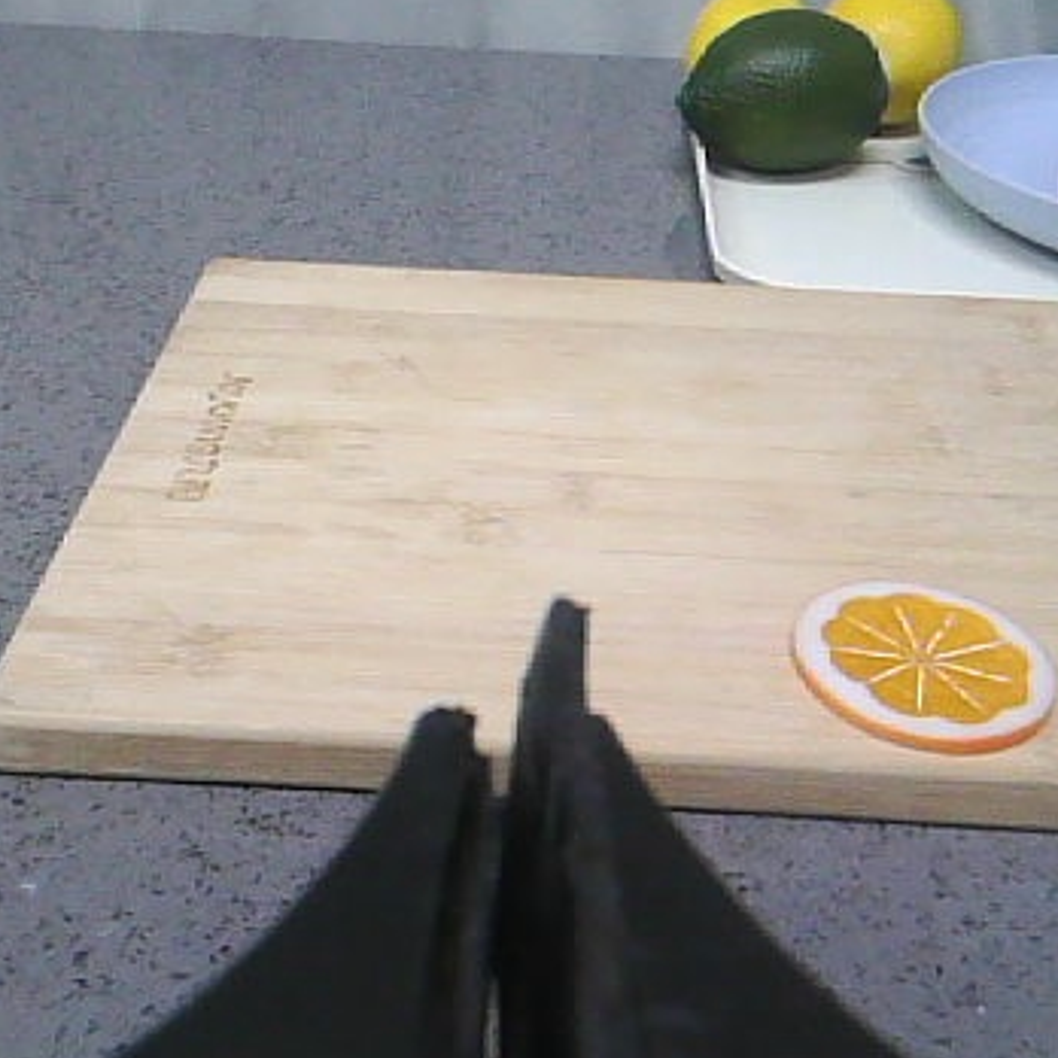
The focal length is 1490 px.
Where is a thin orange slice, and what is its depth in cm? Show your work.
Location: (913, 661)
Edge pixels: (794, 630), (1054, 704)
Span in the image = sqrt((1054 - 794)**2 + (704 - 630)**2) = 270 px
Physical span ~ 5.8 cm
Distance from the camera = focal length * physical span / span in the image = 1490 * 5.8 / 270 = 32.0 cm
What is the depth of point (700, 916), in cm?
8.7
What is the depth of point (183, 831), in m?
0.314
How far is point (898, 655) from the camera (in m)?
0.341
